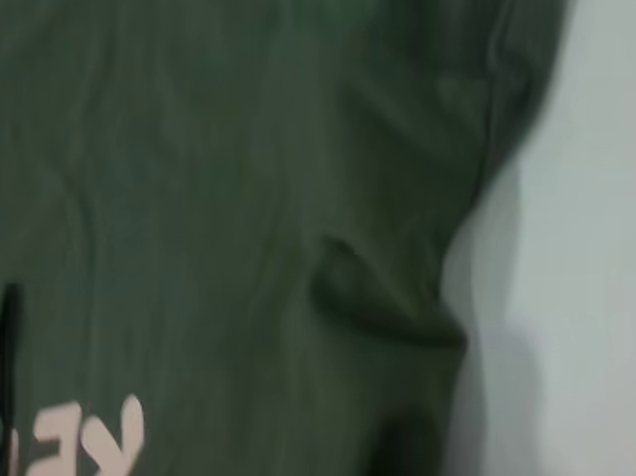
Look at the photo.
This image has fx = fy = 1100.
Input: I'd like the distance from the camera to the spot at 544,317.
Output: ~286 mm
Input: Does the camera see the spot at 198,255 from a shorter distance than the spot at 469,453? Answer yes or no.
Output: no
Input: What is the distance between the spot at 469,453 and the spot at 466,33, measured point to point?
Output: ~123 mm
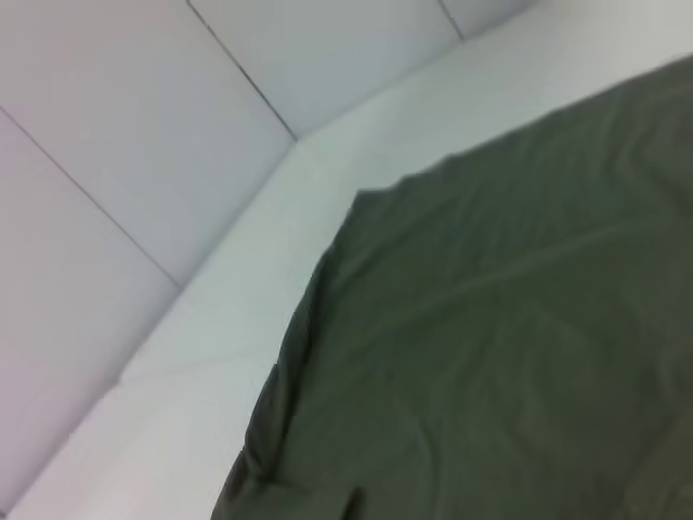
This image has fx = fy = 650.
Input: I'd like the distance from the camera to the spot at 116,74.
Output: ~1029 mm
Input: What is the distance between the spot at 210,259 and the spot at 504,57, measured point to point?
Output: ~534 mm
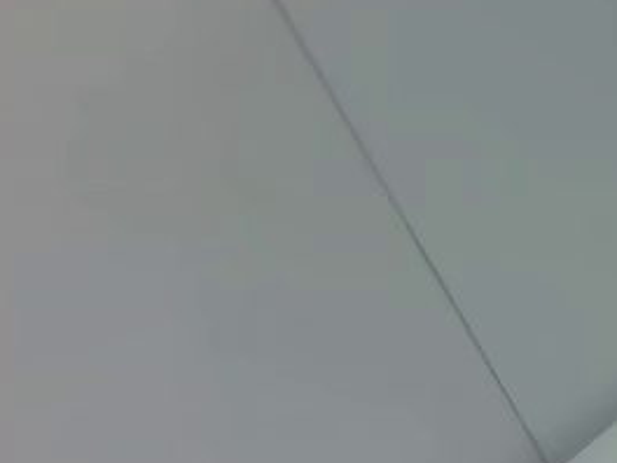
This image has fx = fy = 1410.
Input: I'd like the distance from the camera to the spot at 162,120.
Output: ~1048 mm
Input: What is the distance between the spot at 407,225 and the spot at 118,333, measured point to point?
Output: ~257 mm
